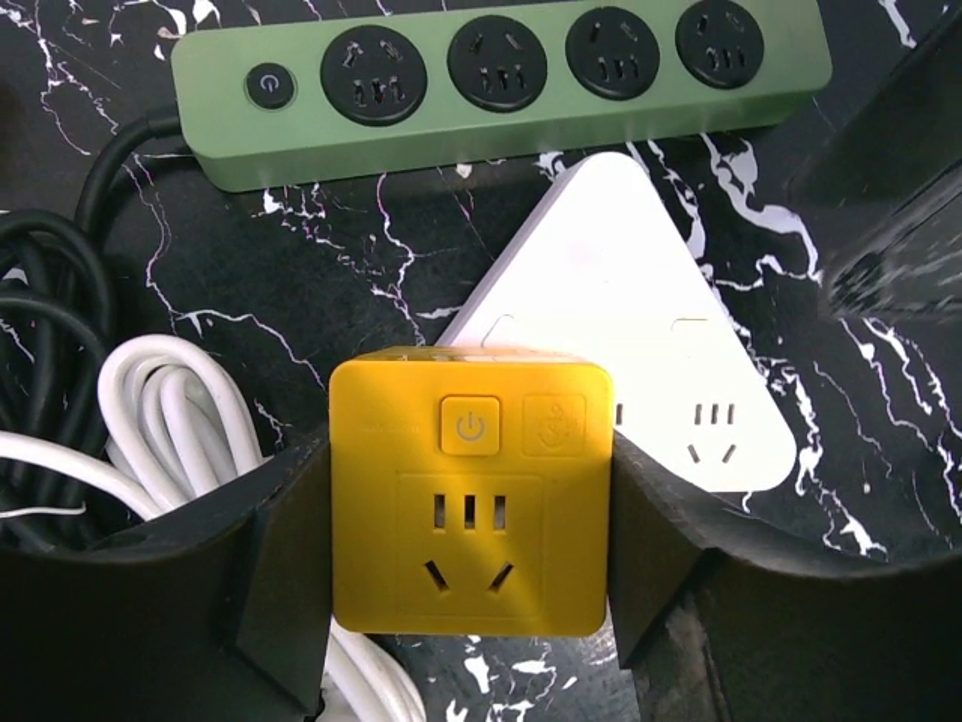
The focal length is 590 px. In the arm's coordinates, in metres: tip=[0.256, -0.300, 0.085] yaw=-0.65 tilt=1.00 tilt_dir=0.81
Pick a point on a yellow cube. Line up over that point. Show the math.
Yellow cube: at (469, 453)
Going straight down, the gripper lands at: (475, 442)
Offset right in the image ≈ -0.006 m
Offset up in the image ≈ -0.002 m
Image right, in the arm's axes = (cos(yaw), sin(yaw)) = (cos(-0.65), sin(-0.65)) = (0.796, -0.605)
Image up, in the arm's axes = (-sin(yaw), cos(yaw)) = (0.605, 0.796)
Move = offset right × image right + offset up × image up = -0.006 × (0.796, -0.605) + (-0.002) × (0.605, 0.796) = (-0.006, 0.002) m
Goal = tip + move = (0.256, -0.300) + (-0.006, 0.002) = (0.250, -0.298) m
Length of the move = √((-0.006)² + 0.002²) = 0.006 m
Lined up to begin with (within 0.02 m)? 0.006 < 0.02, so yes
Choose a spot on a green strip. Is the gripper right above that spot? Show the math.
Green strip: at (496, 77)
Going straight down, the gripper lands at: (475, 442)
Offset right in the image ≈ 0.013 m
Offset up in the image ≈ 0.129 m
Image right, in the arm's axes = (cos(yaw), sin(yaw)) = (cos(-0.65), sin(-0.65)) = (0.796, -0.605)
Image up, in the arm's axes = (-sin(yaw), cos(yaw)) = (0.605, 0.796)
Move = offset right × image right + offset up × image up = 0.013 × (0.796, -0.605) + 0.129 × (0.605, 0.796) = (0.088, 0.095) m
Goal = tip + move = (0.256, -0.300) + (0.088, 0.095) = (0.344, -0.205) m
Length of the move = √(0.088² + 0.095²) = 0.129 m
Lined up (within 0.02 m)? 0.129 ≥ 0.02, so no
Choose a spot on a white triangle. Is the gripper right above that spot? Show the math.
White triangle: at (669, 354)
Going straight down, the gripper lands at: (475, 442)
Offset right in the image ≈ 0.071 m
Offset up in the image ≈ 0.030 m
Image right, in the arm's axes = (cos(yaw), sin(yaw)) = (cos(-0.65), sin(-0.65)) = (0.796, -0.605)
Image up, in the arm's axes = (-sin(yaw), cos(yaw)) = (0.605, 0.796)
Move = offset right × image right + offset up × image up = 0.071 × (0.796, -0.605) + 0.030 × (0.605, 0.796) = (0.075, -0.019) m
Goal = tip + move = (0.256, -0.300) + (0.075, -0.019) = (0.331, -0.319) m
Length of the move = √(0.075² + (-0.019)²) = 0.077 m
Lined up (within 0.02 m)? 0.077 ≥ 0.02, so no
